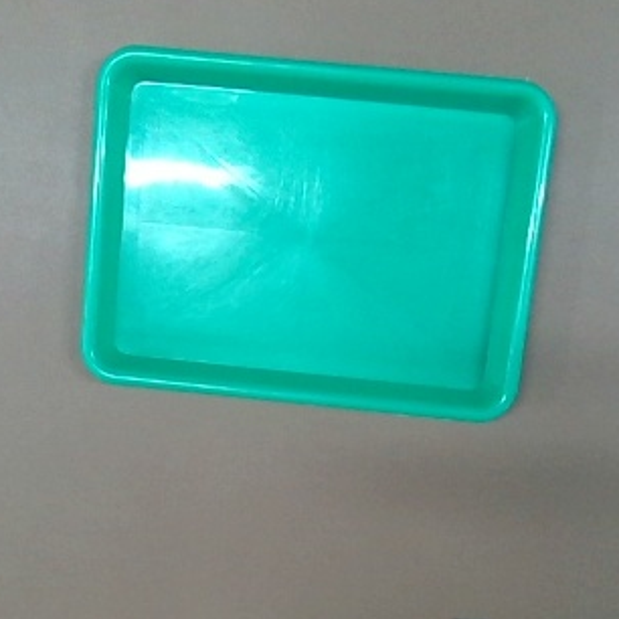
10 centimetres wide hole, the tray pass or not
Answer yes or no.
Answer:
No.
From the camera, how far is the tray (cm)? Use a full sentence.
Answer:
From where the picture was taken, the tray is about 61.0 centimetres away.
